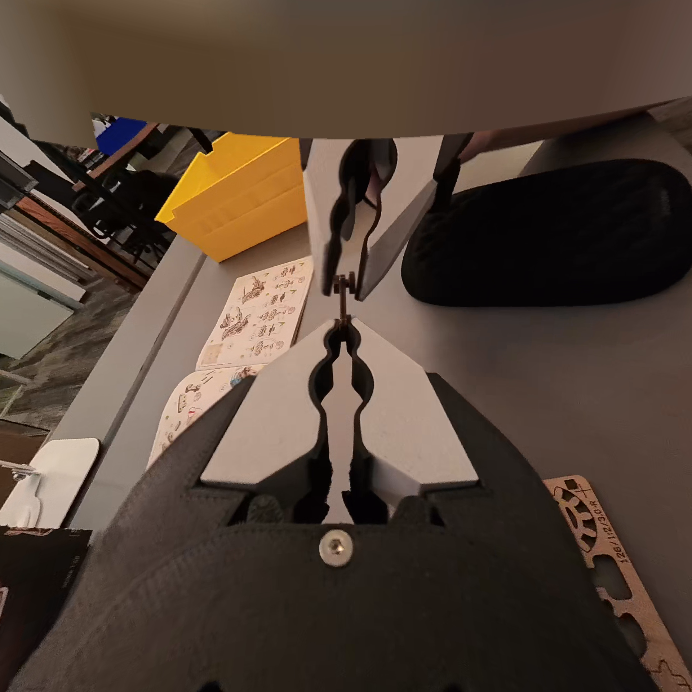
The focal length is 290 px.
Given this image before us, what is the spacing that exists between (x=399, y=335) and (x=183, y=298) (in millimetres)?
400

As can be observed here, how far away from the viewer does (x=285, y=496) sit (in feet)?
0.226

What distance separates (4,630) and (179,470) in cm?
33.3

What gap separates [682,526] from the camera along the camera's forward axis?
12.5cm

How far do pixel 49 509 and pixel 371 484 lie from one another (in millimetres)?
460

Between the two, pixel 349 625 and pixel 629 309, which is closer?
pixel 349 625

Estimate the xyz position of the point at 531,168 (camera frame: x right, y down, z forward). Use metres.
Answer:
(0.175, -0.167, 0.273)

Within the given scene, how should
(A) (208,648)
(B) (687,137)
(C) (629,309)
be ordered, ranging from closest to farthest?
1. (A) (208,648)
2. (C) (629,309)
3. (B) (687,137)

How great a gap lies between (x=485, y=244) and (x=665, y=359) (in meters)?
0.128

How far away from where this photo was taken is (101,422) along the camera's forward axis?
38.9 centimetres

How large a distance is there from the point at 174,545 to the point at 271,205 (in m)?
0.418

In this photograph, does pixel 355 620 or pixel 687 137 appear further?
pixel 687 137

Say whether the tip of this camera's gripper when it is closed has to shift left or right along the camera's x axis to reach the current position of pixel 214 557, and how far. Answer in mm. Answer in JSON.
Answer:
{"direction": "left", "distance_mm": 22}

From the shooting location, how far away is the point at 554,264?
0.193 metres

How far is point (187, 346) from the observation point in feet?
1.282

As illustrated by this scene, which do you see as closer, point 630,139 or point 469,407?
point 469,407

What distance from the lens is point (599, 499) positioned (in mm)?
140

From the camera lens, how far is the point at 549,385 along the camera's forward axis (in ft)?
0.575

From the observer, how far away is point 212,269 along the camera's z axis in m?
0.485

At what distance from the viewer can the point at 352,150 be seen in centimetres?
14.7

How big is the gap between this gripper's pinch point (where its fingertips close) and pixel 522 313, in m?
0.137

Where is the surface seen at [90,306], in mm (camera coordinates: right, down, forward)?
(-2861, -446, 3248)

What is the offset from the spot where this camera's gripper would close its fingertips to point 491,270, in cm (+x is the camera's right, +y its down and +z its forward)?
(10.7, -4.1, 5.9)

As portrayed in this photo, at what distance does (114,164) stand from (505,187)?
8.063ft

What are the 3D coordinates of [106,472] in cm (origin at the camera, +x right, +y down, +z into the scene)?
(-26.9, 14.2, 32.7)

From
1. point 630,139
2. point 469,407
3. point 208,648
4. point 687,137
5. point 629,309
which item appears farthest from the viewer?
point 687,137

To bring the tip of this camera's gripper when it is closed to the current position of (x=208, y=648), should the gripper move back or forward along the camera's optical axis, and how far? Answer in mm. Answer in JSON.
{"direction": "back", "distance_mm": 113}
